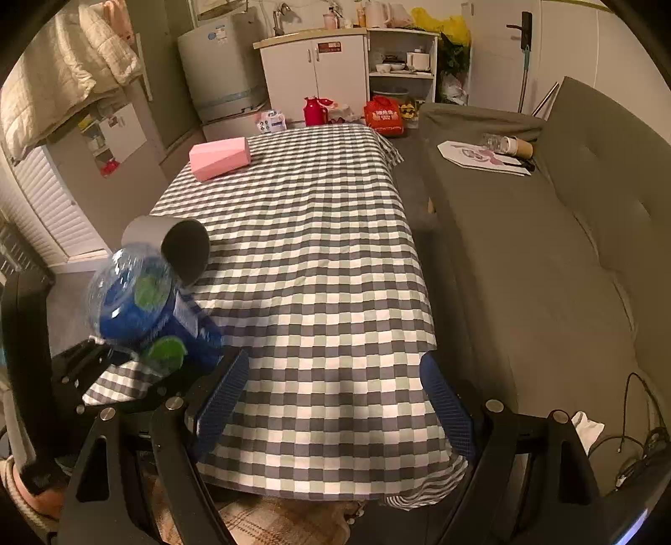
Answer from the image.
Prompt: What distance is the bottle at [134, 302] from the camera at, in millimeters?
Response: About 114 millimeters

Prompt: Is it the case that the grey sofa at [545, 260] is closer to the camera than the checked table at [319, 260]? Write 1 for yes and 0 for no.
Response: 0

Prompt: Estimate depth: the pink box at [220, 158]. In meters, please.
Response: About 0.351 meters

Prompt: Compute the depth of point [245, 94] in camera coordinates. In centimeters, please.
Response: About 135.0 centimeters

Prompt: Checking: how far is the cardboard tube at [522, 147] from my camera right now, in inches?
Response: About 27.7 inches

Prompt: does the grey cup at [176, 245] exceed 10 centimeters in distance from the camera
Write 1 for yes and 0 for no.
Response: 1

